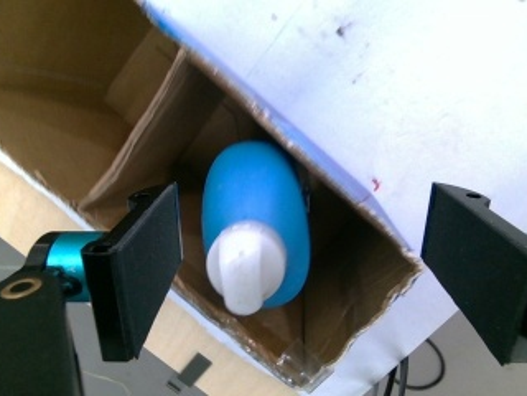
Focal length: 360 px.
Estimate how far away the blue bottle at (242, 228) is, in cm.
16.6
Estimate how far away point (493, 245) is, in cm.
7.7
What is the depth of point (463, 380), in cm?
114.1
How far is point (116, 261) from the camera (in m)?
0.069
